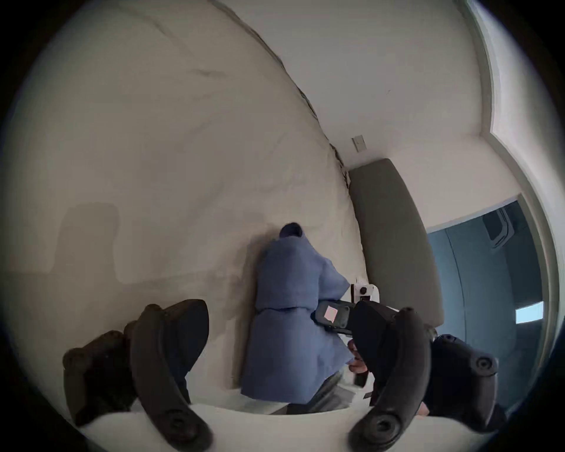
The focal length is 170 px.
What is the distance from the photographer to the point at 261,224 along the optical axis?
0.650ft

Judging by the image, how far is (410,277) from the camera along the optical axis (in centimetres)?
82.0

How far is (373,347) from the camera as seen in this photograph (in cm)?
6.3

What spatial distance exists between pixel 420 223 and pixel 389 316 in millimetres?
1263

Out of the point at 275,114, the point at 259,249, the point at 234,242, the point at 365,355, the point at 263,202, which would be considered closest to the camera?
the point at 365,355

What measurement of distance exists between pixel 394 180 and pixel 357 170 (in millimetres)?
403

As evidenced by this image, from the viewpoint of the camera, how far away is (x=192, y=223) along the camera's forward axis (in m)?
0.121

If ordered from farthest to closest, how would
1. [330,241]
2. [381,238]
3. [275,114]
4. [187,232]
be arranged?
[381,238]
[330,241]
[275,114]
[187,232]

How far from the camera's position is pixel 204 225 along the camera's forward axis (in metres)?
0.131

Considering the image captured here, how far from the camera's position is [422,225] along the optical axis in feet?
2.994

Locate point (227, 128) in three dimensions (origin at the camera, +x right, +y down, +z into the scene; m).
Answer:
(-0.072, -0.129, 0.187)

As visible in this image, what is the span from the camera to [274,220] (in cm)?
22.7

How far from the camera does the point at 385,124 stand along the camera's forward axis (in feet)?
3.637

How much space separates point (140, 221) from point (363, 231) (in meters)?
1.307

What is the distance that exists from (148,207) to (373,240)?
1261 millimetres

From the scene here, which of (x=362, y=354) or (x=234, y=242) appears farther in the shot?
(x=234, y=242)

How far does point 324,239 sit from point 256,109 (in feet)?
1.062

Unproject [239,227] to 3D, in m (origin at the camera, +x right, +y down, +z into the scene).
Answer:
(-0.044, 0.001, 0.165)

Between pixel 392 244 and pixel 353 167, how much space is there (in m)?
0.924

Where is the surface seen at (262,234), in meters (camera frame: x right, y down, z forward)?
(-0.024, 0.009, 0.195)

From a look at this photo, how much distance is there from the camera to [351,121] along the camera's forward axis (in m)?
1.158

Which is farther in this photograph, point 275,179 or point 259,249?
point 275,179

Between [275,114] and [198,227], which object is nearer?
[198,227]
